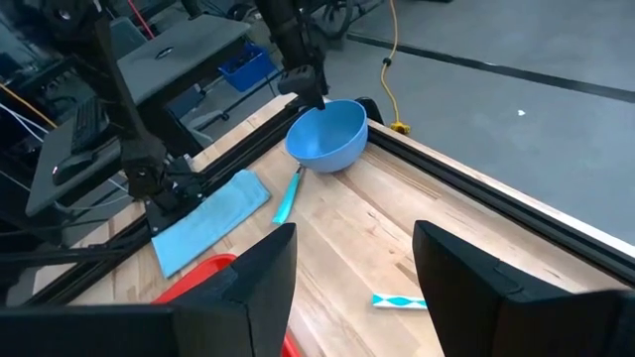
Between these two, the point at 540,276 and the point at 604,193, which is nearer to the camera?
the point at 540,276

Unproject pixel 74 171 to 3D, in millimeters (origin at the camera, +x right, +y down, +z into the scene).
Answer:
(-673, -21, 866)

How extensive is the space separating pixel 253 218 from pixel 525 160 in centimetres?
135.5

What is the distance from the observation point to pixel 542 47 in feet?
6.313

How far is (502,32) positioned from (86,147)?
2.448 metres

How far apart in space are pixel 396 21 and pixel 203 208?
2843 mm

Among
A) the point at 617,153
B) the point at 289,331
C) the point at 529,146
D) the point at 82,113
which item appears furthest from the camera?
the point at 529,146

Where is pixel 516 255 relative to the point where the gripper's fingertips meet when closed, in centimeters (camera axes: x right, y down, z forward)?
(21.2, 7.0, 26.0)

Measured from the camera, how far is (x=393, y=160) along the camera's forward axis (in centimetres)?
54.6

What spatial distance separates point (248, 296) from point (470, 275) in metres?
0.047

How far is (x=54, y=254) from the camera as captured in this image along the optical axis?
1.879 feet

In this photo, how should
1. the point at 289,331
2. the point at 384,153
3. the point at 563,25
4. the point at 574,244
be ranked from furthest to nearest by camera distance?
the point at 563,25, the point at 384,153, the point at 289,331, the point at 574,244

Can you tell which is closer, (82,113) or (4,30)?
(82,113)

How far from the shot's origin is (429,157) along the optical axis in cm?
50.5

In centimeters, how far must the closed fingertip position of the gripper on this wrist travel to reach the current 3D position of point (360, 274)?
34.0

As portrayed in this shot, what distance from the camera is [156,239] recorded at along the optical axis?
623 mm

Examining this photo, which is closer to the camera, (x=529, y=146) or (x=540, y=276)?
(x=540, y=276)

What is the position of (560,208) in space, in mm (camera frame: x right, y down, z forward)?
(911, 115, 1230)

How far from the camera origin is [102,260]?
0.618 metres

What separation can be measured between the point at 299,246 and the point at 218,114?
2.582 metres

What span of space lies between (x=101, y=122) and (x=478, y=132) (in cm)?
163.5

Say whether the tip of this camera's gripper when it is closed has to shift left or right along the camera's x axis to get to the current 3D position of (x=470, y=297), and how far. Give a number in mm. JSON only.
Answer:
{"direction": "right", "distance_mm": 21}

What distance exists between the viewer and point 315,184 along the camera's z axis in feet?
1.901

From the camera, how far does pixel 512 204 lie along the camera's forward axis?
1.313 ft

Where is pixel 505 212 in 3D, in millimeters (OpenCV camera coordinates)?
(230, 43, 406)

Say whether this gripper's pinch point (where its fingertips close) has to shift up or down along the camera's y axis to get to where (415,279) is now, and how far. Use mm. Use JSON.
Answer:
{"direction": "down", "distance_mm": 105}

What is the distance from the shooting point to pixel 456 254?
0.256 feet
